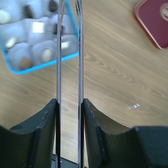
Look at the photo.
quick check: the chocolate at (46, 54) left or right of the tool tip Easy: left.
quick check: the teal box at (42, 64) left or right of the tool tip Easy: left.
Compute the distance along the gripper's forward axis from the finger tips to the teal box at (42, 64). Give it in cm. About 15.8 cm, forward only.
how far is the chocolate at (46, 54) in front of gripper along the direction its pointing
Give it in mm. It's 205 mm.
